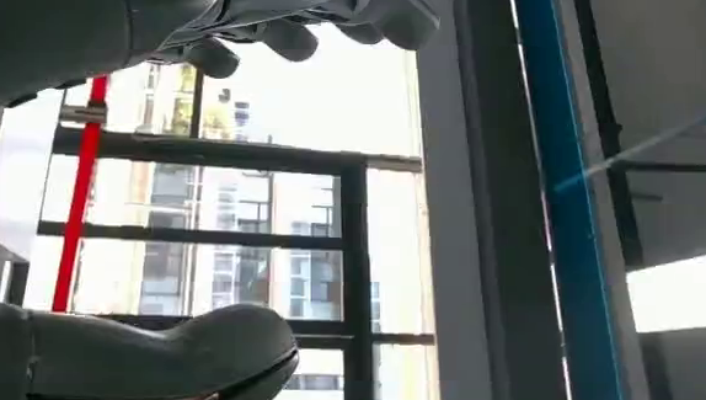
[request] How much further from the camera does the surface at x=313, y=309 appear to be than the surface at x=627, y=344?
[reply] Looks like 1.19 m.
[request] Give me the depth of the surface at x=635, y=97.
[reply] That's 2.83 m.
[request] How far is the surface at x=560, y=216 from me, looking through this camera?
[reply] I'd say 2.34 m.
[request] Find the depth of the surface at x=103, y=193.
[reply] 3.21 m from the camera.
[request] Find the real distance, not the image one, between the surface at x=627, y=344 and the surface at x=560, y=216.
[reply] My estimate is 0.55 m.
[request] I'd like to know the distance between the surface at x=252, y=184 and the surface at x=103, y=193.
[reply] Close to 0.94 m.
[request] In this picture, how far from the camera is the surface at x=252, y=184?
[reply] Estimated at 3.44 m.
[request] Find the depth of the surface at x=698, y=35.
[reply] Roughly 2.55 m from the viewpoint.
